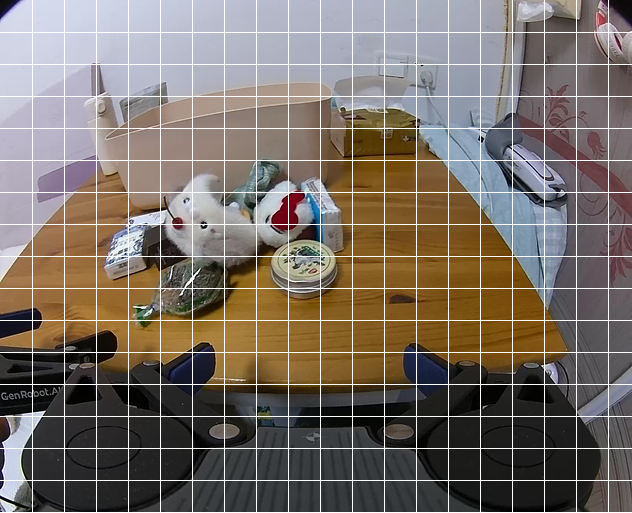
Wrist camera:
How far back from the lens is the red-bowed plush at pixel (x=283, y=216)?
around 237 mm
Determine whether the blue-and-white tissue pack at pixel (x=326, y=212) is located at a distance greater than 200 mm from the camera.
yes
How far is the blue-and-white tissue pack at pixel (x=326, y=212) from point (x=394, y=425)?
around 202 mm
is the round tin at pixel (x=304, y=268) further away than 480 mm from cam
no
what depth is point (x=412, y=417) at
around 63 mm
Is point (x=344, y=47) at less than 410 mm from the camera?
no
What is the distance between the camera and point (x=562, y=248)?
around 482 mm
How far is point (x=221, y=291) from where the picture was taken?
around 230 mm
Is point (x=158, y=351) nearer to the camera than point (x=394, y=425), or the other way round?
point (x=394, y=425)
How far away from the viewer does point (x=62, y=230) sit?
around 355 mm
